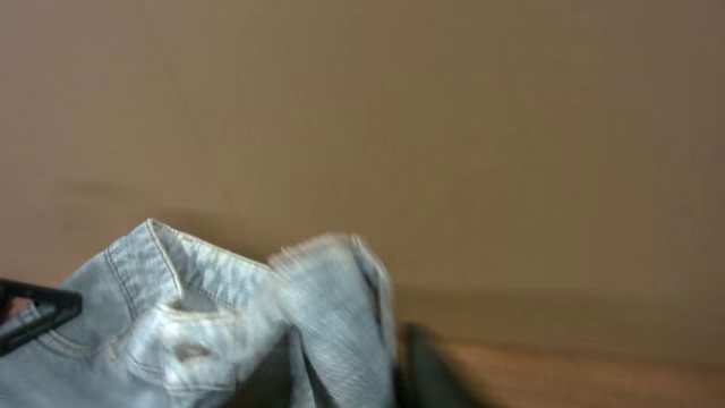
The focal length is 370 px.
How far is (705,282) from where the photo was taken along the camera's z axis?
23.0 centimetres

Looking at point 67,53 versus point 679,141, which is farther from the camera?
point 67,53

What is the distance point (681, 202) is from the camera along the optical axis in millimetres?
205

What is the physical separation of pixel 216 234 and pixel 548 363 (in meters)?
0.30

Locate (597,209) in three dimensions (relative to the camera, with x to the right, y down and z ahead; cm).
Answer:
(14.5, 0.4, 22.1)

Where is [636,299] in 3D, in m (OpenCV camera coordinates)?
(0.192, 0.067, 0.252)

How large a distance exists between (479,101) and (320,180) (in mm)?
122

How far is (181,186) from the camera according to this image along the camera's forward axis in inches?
12.35

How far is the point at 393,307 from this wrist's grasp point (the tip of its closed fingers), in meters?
0.24

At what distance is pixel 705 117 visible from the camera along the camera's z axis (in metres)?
0.18

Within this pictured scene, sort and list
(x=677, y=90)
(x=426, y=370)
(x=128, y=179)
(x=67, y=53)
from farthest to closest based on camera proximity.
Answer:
(x=128, y=179) > (x=67, y=53) > (x=677, y=90) > (x=426, y=370)

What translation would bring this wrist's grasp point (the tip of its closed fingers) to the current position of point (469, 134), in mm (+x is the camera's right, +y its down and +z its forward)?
(65, -75, 121)

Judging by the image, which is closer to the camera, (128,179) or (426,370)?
(426,370)

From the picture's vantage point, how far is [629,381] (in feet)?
0.88

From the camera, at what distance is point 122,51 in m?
0.25

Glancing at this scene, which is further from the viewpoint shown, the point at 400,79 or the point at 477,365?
the point at 477,365

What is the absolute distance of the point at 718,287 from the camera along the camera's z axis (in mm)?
229

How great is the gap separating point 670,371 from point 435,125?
0.25 metres

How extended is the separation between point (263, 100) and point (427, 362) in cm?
21.2

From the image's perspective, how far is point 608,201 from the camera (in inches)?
8.51

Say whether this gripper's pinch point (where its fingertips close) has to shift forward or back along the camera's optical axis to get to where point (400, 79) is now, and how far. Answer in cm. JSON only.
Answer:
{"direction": "forward", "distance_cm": 11.4}

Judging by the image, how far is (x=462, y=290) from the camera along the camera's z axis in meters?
0.29

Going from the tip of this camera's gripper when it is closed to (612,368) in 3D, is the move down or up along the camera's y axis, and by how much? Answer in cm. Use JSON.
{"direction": "down", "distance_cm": 9.2}

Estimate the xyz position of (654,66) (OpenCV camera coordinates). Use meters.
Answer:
(0.139, -0.064, 0.171)

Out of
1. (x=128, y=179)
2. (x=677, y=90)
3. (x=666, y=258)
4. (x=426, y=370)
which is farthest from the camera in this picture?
(x=128, y=179)

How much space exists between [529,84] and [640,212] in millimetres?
105

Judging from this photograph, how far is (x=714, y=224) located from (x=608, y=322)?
0.330 ft
